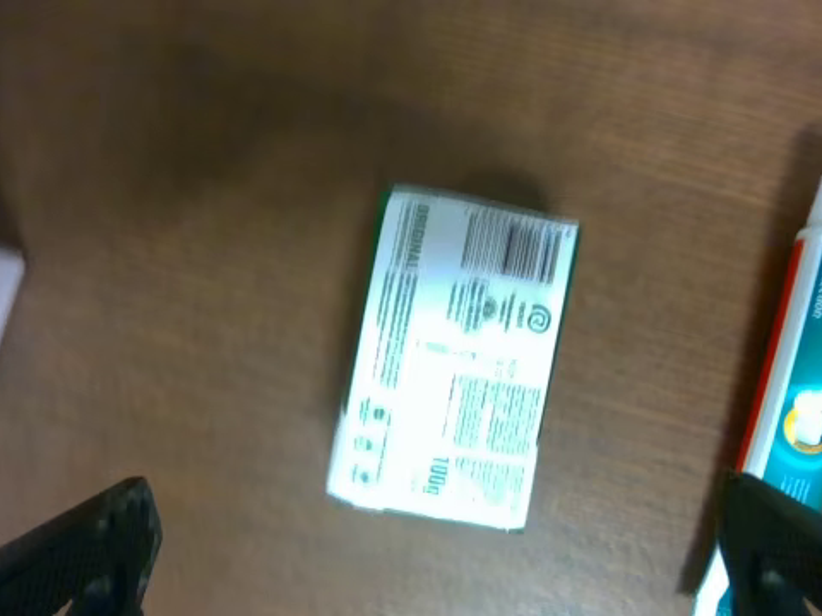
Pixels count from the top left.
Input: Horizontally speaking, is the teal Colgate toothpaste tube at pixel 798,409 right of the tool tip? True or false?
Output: True
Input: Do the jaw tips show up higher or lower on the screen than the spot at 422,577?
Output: Higher
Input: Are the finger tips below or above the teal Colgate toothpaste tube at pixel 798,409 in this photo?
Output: Below
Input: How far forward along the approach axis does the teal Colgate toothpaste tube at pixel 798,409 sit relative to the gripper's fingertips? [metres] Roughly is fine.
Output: 0.06
